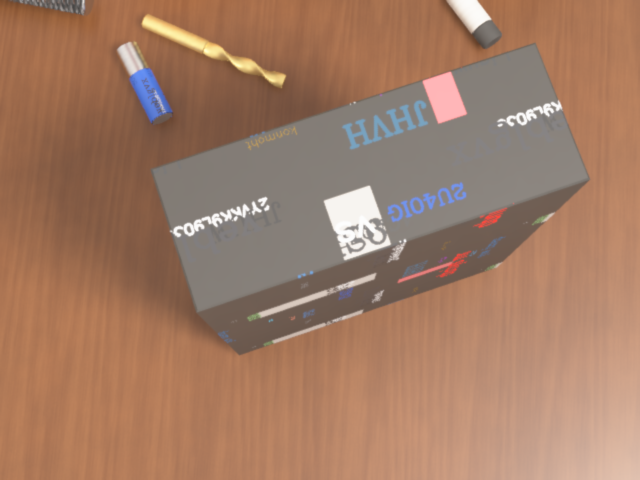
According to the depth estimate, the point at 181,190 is 397 millimetres from the camera.
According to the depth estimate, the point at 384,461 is 590 millimetres from the camera.
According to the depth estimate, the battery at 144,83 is 616 millimetres from the camera.
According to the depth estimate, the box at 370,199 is 397 millimetres from the camera.
